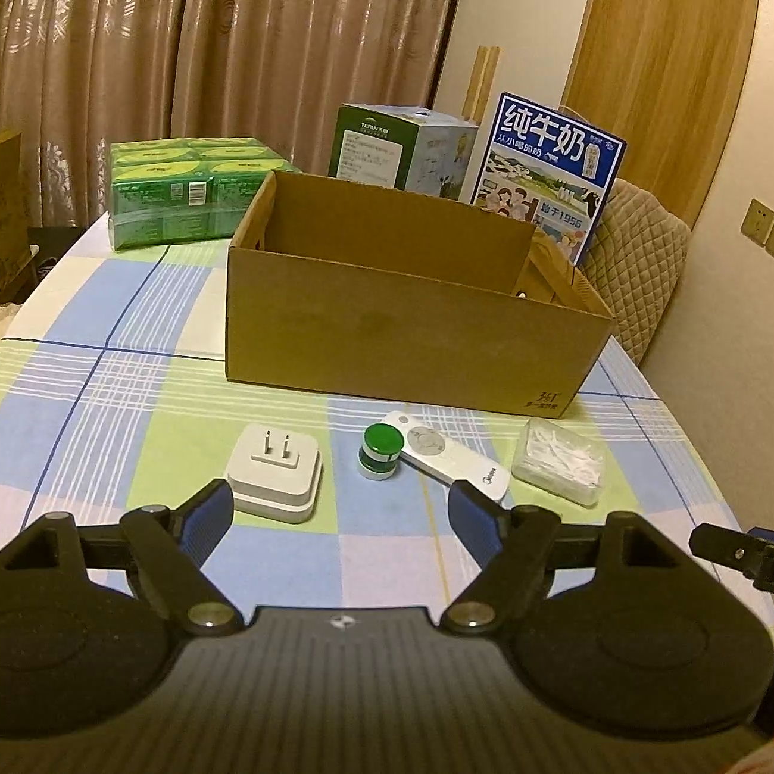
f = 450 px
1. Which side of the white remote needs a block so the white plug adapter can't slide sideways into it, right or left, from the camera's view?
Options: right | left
left
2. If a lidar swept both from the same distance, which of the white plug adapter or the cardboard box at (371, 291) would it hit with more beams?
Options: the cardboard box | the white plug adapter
the cardboard box
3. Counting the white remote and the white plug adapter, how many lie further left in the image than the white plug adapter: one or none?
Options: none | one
none
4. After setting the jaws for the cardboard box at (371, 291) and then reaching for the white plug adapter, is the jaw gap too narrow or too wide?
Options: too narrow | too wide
too wide
